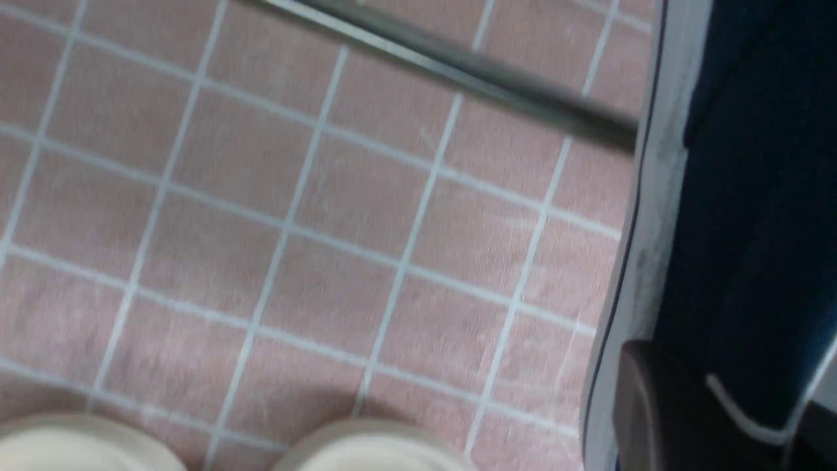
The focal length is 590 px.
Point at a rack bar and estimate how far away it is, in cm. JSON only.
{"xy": [458, 72], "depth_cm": 24.0}
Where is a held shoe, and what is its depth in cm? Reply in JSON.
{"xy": [366, 452], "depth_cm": 22.1}
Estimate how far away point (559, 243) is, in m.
0.247
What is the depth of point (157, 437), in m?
0.233
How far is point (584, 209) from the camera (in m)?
0.247
